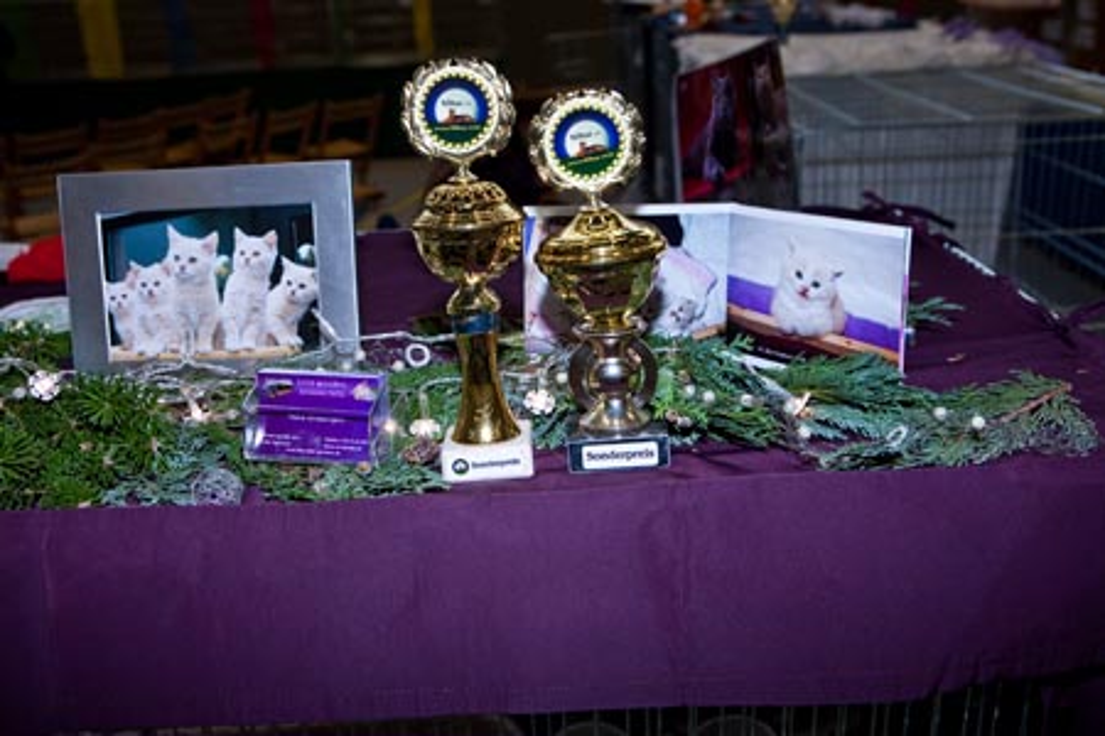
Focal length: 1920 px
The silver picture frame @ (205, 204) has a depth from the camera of 54.5 in.
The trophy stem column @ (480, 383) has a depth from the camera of 49.8 in.
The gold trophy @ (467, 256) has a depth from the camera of 49.6 in.
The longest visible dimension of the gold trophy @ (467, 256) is 10.8 in.
